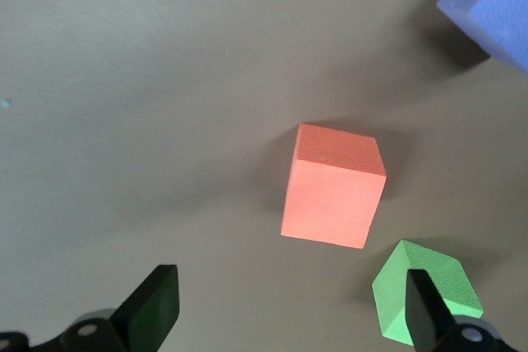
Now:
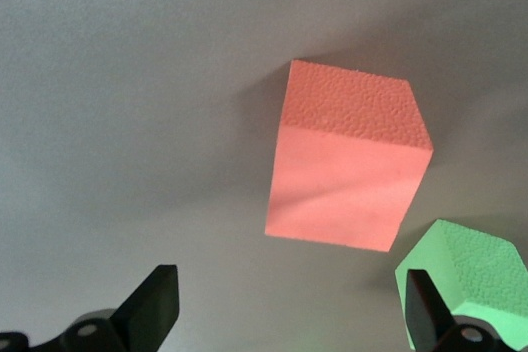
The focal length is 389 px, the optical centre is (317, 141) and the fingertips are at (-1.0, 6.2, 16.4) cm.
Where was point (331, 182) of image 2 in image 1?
[325, 197]
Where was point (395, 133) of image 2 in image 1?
[364, 166]
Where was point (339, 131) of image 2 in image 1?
[330, 164]
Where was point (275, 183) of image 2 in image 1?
[289, 198]
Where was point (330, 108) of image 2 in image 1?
[325, 151]
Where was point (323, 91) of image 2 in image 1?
[321, 142]
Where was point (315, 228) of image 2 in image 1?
[314, 230]
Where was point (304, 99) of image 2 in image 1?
[309, 146]
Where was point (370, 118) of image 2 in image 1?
[349, 158]
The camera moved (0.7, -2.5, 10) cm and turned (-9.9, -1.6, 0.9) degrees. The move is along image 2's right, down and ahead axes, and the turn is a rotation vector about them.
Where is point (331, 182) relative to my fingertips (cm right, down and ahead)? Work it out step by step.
In image 1: (325, 197)
Lens distortion: small
Without the rotation = (325, 197) rotated by (9.9, 1.6, -0.9) degrees = (336, 129)
Disparity in y = 129 - 182 = -53 px
Pixels from centre = 129 - 141 = -12 px
Depth = (focal length * move down - pixels from centre * move ahead) / disparity = (389 * (-2.5) - (-12) * 10) / (-53) = (-972.5 - (-120)) / (-53) = -852.5 / (-53) = 16.1 cm
Right of the camera = (x - centre x) * depth / focal length = (331 - 317) * 16.1 / 389 = 0.6 cm
Down from the camera = (y - centre y) * depth / focal length = (182 - 141) * 16.1 / 389 = 1.7 cm
From the fingertips = (right, down, depth) - fingertips = (0.6, 1.7, 16.1) - (-1.0, 6.2, 16.4) = (1.6, -4.5, -0.3) cm
Would the fingertips close on that exact spot? no
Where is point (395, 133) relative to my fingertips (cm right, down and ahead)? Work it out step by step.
In image 1: (364, 166)
Lens distortion: small
Without the rotation = (364, 166) rotated by (9.9, 1.6, -0.9) degrees = (375, 98)
Disparity in y = 98 - 133 = -35 px
Pixels from centre = 98 - 141 = -43 px
Depth = (focal length * move down - pixels from centre * move ahead) / disparity = (389 * (-2.5) - (-43) * 10) / (-35) = (-972.5 - (-430)) / (-35) = -542.5 / (-35) = 15.5 cm
Right of the camera = (x - centre x) * depth / focal length = (395 - 317) * 15.5 / 389 = 3.1 cm
Down from the camera = (y - centre y) * depth / focal length = (133 - 141) * 15.5 / 389 = -0.3 cm
From the fingertips = (right, down, depth) - fingertips = (3.1, -0.3, 15.5) - (-1.0, 6.2, 16.4) = (4.1, -6.5, -0.9) cm
Would the fingertips close on that exact spot? no
